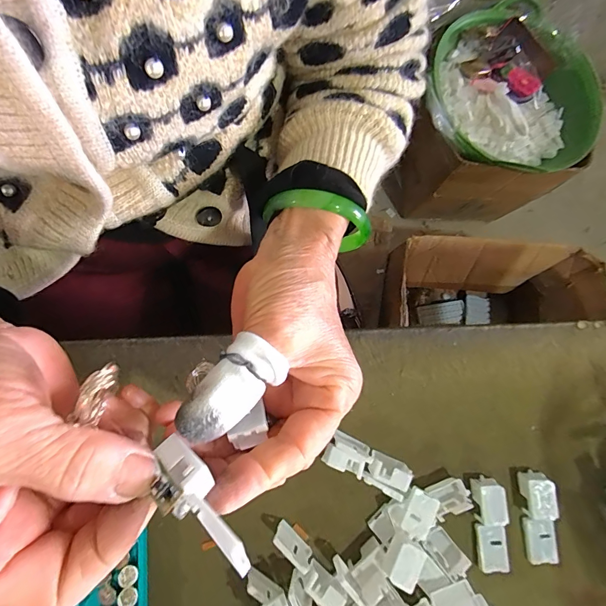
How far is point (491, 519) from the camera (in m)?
0.236
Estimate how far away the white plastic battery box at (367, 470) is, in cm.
24.6
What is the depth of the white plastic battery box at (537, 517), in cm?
24.4
